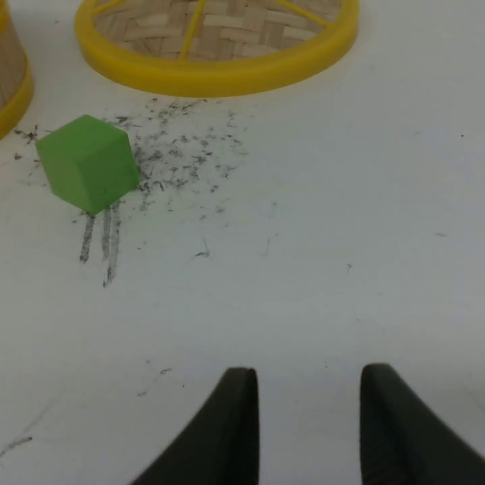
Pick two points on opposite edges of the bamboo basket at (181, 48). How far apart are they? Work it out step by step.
Actual span ≈ 19.6 cm
Opposite edges: (82, 48), (349, 48)
Span in the image = 349 - 82 = 267 px
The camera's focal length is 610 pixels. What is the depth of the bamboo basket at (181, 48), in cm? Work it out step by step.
Depth = focal length · actual span / span in the image = 610 · 19.6 / 267 = 44.8 cm
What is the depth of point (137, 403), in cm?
25.0
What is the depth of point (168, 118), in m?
0.406
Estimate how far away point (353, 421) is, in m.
0.242
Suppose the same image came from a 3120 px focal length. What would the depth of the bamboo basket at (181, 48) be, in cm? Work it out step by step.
Depth = focal length · actual span / span in the image = 3120 · 19.6 / 267 = 229.0 cm
